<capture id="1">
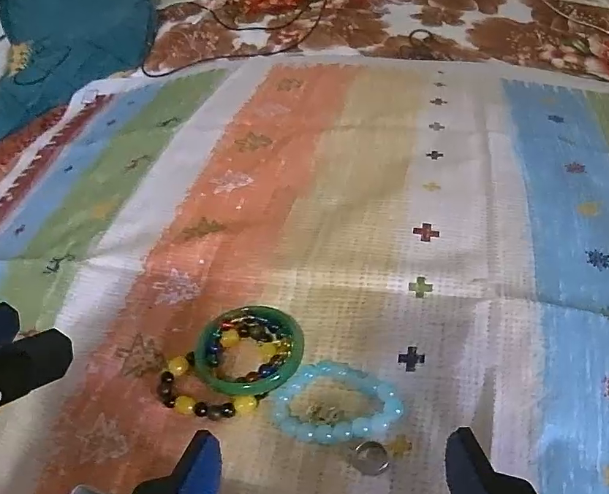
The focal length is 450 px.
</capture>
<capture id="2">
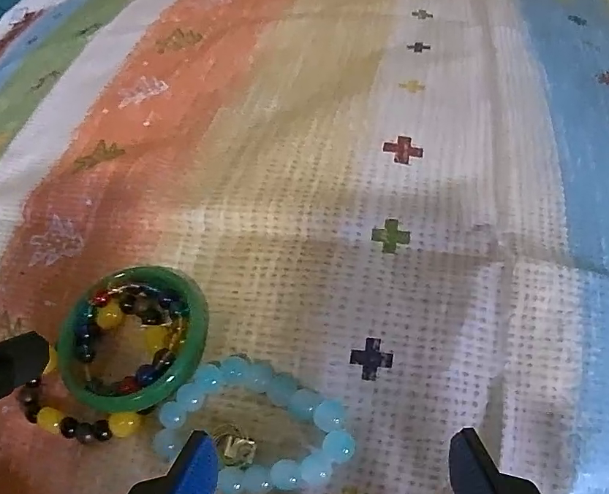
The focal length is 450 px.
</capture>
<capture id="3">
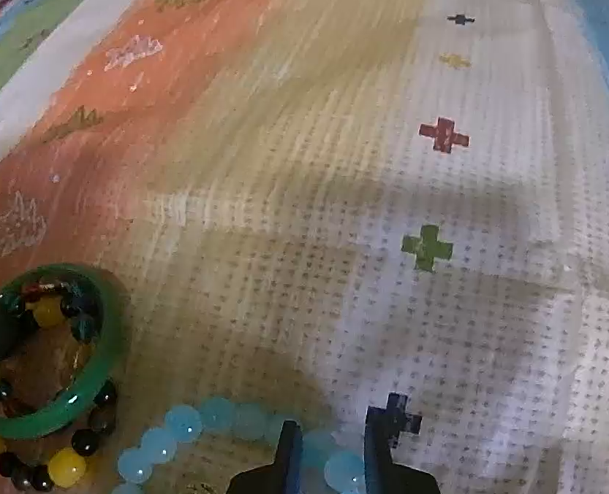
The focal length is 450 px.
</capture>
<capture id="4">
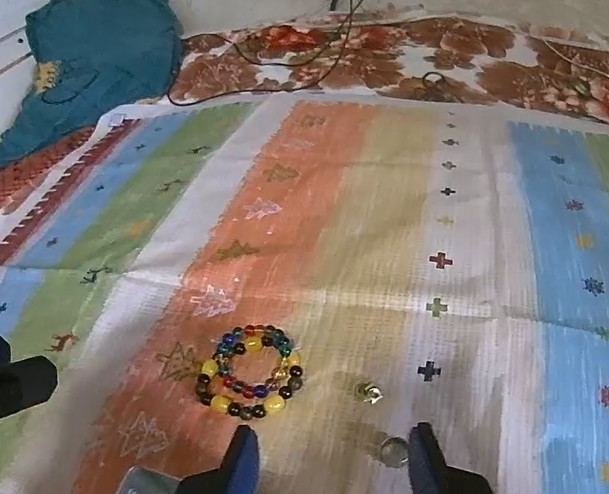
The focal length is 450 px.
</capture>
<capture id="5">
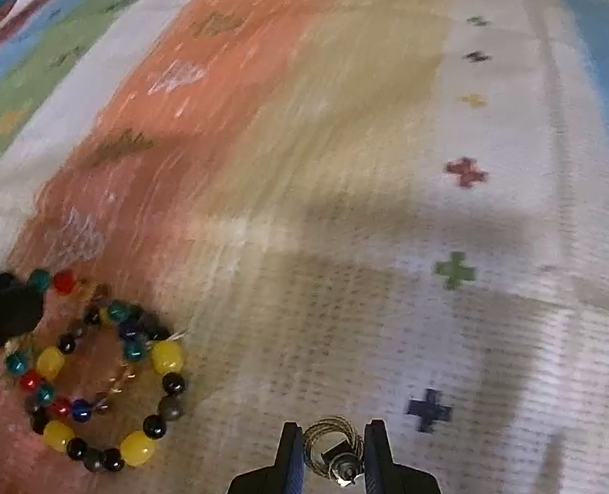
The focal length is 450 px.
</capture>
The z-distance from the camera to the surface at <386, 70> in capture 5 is 0.258 m.
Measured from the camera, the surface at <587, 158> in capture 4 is 0.503 m away.
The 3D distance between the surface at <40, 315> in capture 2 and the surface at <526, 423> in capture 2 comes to 0.236 m.
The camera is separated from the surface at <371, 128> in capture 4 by 0.596 m.
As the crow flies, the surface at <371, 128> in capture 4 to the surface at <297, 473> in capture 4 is 0.465 m.
